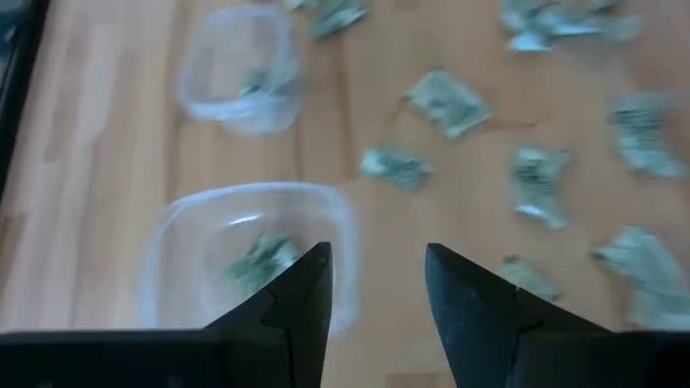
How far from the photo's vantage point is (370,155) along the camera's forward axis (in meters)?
0.24

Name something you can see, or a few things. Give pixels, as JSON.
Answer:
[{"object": "larger clear container", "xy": [250, 259]}]

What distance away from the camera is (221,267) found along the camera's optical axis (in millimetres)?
261

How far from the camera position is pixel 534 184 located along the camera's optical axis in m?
0.21

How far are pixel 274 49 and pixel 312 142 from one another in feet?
0.35

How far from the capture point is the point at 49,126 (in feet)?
1.27

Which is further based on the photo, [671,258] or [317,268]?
[671,258]

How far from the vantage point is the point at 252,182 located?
27.8cm

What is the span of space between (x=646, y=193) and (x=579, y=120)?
0.182 ft

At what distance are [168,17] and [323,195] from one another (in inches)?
11.34

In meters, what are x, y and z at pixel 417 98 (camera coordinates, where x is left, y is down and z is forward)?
(-0.050, -0.071, 0.250)

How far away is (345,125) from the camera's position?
0.27 m

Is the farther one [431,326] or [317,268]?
[431,326]

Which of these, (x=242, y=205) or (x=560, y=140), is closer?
(x=560, y=140)

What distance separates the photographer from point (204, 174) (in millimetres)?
297

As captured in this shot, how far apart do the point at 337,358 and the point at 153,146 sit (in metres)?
0.26

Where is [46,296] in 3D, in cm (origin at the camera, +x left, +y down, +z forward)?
(27.4, 9.1, 31.5)

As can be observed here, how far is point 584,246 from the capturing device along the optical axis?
19.4 centimetres
